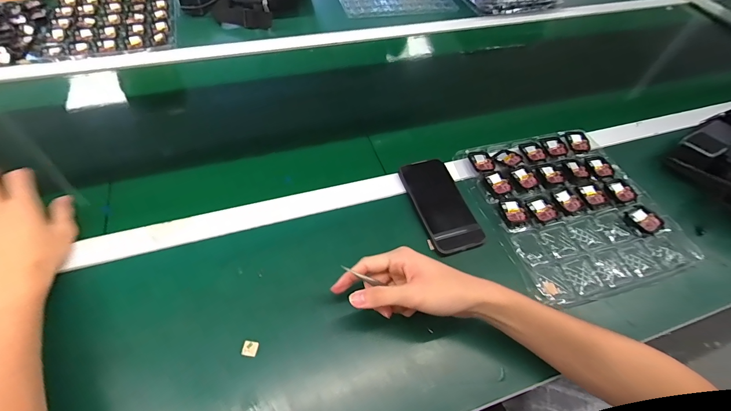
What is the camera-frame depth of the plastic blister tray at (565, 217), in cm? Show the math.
Edges: (458, 154), (703, 259)
Actual size across the line of sight ≈ 41.2 cm
Apparent size = √((703 − 458)² + (259 − 154)²) = 267 px
Focal length ≈ 350 px
Distance from the camera = focal length × actual size / apparent size = 350 × 41.2 / 267 = 54.0 cm
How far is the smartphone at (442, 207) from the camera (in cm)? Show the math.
Edges: (421, 161), (463, 251)
Actual size across the line of sight ≈ 14.9 cm
Apparent size = √((463 − 421)² + (251 − 161)²) = 99 px
Distance from the camera = focal length × actual size / apparent size = 350 × 14.9 / 99 = 52.7 cm
